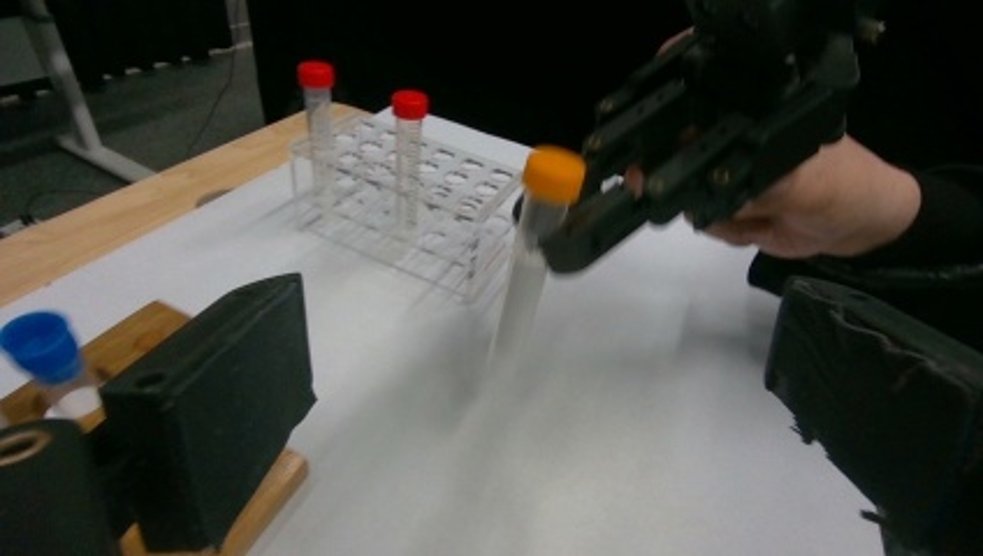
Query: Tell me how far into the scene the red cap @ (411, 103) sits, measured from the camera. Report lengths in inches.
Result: 11.8 in.
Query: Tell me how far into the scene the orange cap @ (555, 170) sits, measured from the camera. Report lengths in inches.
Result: 6.8 in.
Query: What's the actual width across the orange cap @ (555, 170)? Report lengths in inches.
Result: 0.8 in.
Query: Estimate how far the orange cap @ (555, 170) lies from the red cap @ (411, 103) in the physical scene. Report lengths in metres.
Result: 0.160 m.
